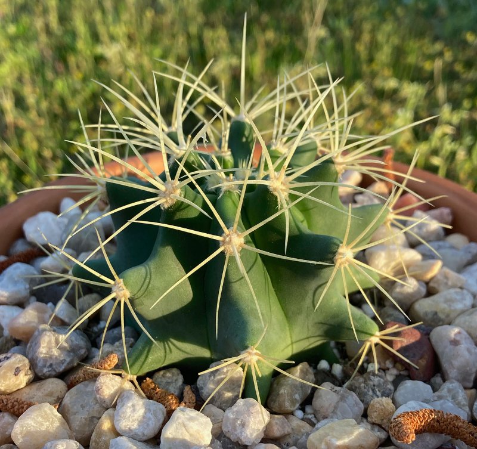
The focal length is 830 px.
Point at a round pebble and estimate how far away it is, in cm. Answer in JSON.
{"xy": [81, 411], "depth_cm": 25.1}
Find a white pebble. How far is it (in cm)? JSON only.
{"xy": [336, 403], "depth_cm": 25.2}
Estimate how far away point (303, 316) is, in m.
0.249
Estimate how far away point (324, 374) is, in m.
0.266
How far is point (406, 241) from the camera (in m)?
0.328
